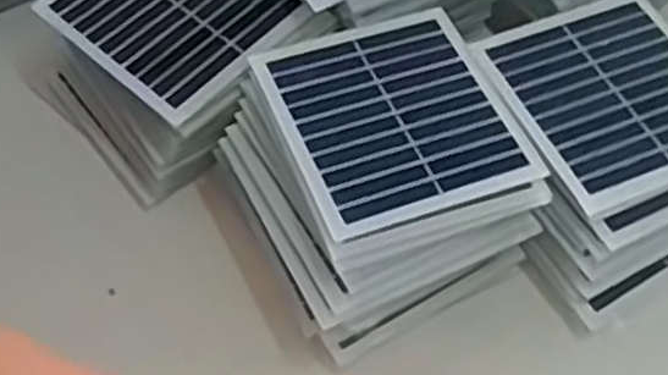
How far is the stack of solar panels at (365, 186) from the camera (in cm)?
37.6
